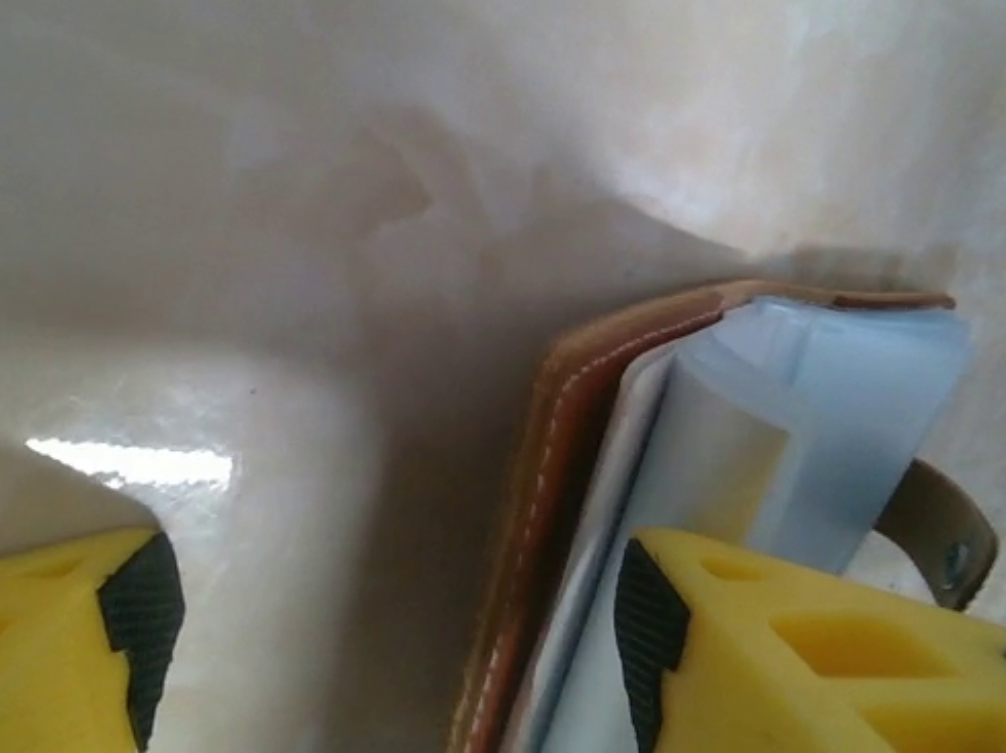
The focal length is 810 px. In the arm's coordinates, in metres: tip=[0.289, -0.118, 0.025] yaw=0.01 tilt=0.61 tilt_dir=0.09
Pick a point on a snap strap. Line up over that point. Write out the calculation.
Snap strap: at (945, 536)
Going straight down, the gripper lands at: (334, 504)
Offset right in the picture: about 0.130 m
Offset up in the picture: about -0.049 m
Picture right, in the arm's axes = (cos(yaw), sin(yaw)) = (cos(0.01), sin(0.01)) = (1.000, 0.010)
Picture up, in the arm's axes = (-sin(yaw), cos(yaw)) = (-0.010, 1.000)
Move = offset right * picture right + offset up * picture up = 0.130 * (1.000, 0.010) + (-0.049) * (-0.010, 1.000) = (0.130, -0.048) m
Target = tip + move = (0.289, -0.118) + (0.130, -0.048) = (0.419, -0.166) m
Distance to move = sqrt(0.130^2 + (-0.048)^2) = 0.139 m
Lined up before moving (within 0.02 m)? 0.139 >= 0.02, so no
